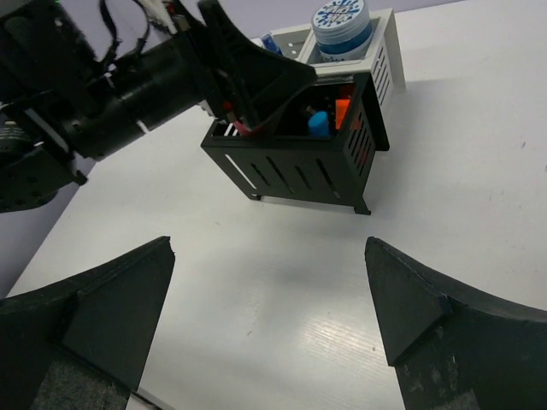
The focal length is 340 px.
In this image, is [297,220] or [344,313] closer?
[344,313]

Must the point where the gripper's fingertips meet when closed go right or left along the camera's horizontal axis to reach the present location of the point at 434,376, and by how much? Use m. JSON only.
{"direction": "right", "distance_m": 0.044}

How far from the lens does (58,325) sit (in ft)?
0.243

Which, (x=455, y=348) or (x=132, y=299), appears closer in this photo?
(x=455, y=348)

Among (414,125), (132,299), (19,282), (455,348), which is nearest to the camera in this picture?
(455,348)

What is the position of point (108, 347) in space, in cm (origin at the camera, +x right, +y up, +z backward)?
(-5.0, -4.2, -9.6)

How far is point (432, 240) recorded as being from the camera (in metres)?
0.365

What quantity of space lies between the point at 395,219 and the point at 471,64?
0.861 feet

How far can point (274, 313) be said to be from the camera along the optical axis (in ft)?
1.307

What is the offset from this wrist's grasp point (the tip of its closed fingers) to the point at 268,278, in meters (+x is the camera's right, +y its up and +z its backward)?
(-0.010, -0.078, -0.276)

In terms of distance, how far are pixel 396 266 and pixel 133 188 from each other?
0.633m

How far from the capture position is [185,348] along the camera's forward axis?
42.5 cm

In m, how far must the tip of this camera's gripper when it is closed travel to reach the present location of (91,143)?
0.190

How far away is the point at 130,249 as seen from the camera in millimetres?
565

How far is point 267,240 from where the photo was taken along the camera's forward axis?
1.498ft

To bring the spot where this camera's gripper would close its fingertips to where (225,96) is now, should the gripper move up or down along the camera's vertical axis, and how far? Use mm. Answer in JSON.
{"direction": "up", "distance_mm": 106}

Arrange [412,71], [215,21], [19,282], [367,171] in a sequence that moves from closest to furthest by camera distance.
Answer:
[215,21]
[367,171]
[412,71]
[19,282]

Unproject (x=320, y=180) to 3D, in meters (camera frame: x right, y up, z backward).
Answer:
(0.044, 0.025, -0.379)

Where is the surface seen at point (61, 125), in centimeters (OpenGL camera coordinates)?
(-16.2, 5.7, -24.4)

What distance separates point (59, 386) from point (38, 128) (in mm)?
225

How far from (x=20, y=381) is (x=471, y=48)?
589mm

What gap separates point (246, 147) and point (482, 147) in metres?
0.279

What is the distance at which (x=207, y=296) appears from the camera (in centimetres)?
45.0

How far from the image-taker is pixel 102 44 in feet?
2.663

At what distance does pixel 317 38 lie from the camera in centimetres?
38.5

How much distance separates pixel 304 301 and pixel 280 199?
15.5cm

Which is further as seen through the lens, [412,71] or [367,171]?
[412,71]
